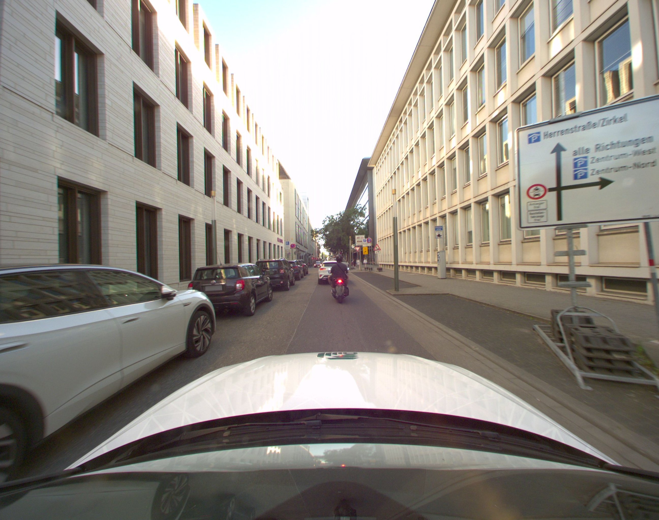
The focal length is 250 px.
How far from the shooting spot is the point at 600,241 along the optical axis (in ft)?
22.2

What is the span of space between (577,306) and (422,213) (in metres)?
13.3

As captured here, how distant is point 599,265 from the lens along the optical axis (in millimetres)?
6538

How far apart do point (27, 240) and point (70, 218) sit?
4.92 ft

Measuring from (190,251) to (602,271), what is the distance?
49.9ft

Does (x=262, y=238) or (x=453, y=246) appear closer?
(x=453, y=246)

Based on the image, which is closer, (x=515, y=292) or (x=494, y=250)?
(x=515, y=292)

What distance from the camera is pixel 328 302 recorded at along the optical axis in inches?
352

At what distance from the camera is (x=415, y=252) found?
69.2 feet

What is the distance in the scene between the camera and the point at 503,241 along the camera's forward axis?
417 inches

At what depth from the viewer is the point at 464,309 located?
7017 mm

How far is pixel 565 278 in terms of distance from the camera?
7.86 m

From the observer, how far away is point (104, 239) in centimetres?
739

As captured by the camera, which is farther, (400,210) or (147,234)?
(400,210)

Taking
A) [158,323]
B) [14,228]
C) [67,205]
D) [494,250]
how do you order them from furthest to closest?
[494,250] > [67,205] > [14,228] > [158,323]

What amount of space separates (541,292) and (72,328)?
10.7 metres

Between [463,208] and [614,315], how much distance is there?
361 inches

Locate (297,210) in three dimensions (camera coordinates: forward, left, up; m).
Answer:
(54.09, 8.10, 10.34)

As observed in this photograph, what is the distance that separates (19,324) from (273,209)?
1167 inches

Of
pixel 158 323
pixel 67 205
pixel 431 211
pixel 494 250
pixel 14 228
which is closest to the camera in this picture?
pixel 158 323

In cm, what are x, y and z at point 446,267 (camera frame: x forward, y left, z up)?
(1521, -691, -56)

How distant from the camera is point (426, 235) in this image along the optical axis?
18.6m

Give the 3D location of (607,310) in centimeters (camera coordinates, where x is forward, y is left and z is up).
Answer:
(550, -609, -114)
